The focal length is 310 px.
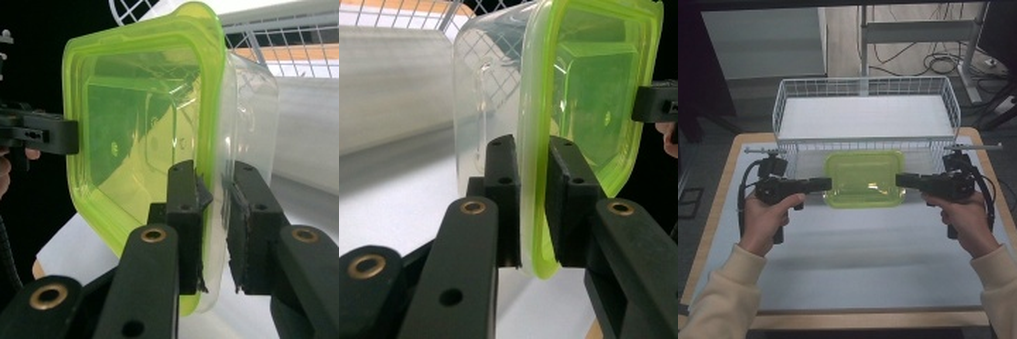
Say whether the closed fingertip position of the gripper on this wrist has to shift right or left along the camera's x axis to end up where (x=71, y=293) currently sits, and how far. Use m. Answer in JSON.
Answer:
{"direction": "left", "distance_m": 0.031}

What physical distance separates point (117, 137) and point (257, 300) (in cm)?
19.8

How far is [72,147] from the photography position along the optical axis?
9.08 inches

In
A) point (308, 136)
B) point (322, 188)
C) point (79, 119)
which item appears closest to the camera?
point (79, 119)

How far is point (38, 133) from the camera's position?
0.748 feet

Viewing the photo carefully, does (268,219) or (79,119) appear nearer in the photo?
(268,219)

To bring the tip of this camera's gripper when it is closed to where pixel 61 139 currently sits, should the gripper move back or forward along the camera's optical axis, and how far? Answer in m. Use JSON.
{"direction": "forward", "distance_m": 0.116}

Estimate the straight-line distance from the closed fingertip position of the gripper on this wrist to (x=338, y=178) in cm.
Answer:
24.3

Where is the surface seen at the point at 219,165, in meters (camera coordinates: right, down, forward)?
(0.015, -0.001, 0.092)

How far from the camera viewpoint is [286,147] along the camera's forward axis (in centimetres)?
36.0

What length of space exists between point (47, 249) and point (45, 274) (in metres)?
0.053

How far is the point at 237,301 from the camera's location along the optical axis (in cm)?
28.9

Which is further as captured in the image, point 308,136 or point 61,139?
point 308,136

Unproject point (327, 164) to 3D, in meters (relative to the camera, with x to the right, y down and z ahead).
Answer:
(0.166, -0.005, 0.315)

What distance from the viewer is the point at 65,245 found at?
0.513m

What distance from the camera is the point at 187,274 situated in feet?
0.237

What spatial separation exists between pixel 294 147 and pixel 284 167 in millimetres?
28

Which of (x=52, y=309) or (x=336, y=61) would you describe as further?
(x=336, y=61)

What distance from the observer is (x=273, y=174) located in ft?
1.169

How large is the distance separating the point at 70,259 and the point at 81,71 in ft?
1.172

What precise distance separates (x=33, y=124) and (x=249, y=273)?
205mm

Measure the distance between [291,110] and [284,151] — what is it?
66 millimetres

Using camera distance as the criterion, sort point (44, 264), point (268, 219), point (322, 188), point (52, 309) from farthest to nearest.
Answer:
point (44, 264), point (322, 188), point (268, 219), point (52, 309)

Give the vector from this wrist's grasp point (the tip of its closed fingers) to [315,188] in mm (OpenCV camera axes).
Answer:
(138, 13, 201)

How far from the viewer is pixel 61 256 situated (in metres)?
0.499

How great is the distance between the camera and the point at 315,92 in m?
0.382

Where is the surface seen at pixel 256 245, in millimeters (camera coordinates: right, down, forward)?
(21, 18, 72)
